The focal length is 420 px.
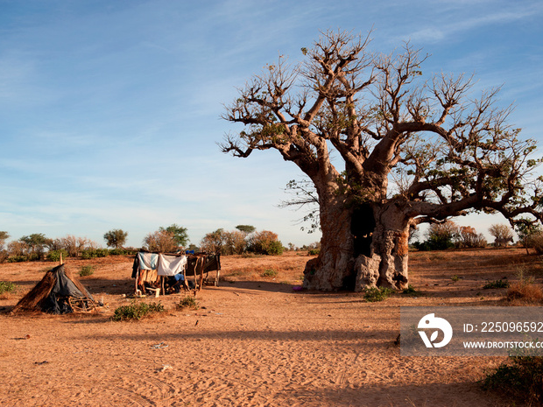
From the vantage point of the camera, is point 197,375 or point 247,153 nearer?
point 197,375

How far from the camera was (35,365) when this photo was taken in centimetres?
620

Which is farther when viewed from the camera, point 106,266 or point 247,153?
point 106,266

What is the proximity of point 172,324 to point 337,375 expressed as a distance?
4979 mm

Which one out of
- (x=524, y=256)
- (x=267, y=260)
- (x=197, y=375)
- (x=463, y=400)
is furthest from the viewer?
(x=267, y=260)

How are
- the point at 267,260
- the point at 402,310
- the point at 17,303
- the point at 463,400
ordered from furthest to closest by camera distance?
the point at 267,260 → the point at 17,303 → the point at 402,310 → the point at 463,400

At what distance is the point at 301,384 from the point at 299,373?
0.46m

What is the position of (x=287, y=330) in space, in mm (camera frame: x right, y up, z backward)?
(328, -2581, -8471)

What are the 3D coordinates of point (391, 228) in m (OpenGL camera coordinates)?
(4.13, -0.88, -14.50)

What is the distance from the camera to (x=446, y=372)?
5.44 m

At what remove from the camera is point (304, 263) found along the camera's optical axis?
25.8 m

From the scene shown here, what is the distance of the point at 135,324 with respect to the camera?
938 centimetres

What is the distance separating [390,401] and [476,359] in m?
2.00

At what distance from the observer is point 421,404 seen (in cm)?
449

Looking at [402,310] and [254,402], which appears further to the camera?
[402,310]

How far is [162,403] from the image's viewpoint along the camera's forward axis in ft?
15.5

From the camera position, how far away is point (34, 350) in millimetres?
7121

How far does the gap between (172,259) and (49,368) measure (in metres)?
8.55

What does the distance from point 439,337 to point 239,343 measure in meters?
3.41

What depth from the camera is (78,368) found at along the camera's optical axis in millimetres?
6018

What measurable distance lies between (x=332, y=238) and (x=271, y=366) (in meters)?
9.74

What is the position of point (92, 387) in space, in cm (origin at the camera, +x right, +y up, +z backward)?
(-225, -231, -519)

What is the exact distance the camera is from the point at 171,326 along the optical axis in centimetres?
918
